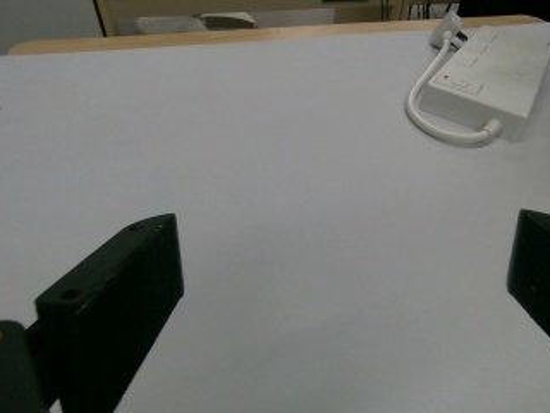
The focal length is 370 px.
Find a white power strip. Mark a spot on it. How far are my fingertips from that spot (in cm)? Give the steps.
Where the fingertips would meet: at (337, 231), depth ≈ 11.4 cm
White power strip: at (494, 73), depth ≈ 34.7 cm
Ahead = object depth − fingertip depth = 34.7 − 11.4 = 23.3 cm
Right of the fingertips ≈ 16.7 cm
Down from the fingertips ≈ -13.3 cm
Total distance = √(ahead² + right² + down²) = √(23.3² + 16.7² + (-13.3)²) = 31.6 cm
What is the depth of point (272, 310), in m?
0.184
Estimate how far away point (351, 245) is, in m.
0.218
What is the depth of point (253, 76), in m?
0.361
